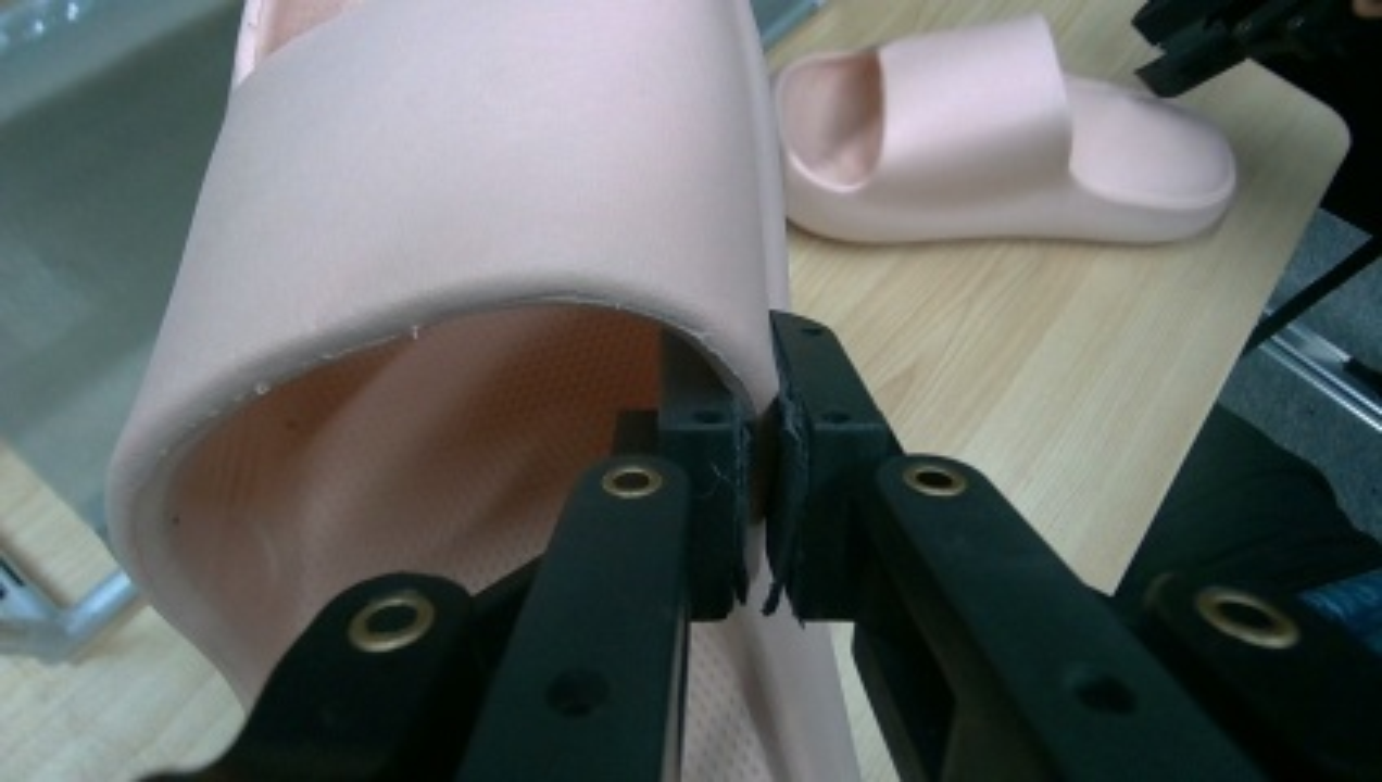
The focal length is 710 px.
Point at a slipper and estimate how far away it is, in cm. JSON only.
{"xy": [490, 203], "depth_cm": 9.0}
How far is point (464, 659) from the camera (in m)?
0.06
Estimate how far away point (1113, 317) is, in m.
0.35
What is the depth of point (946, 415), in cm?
31.6
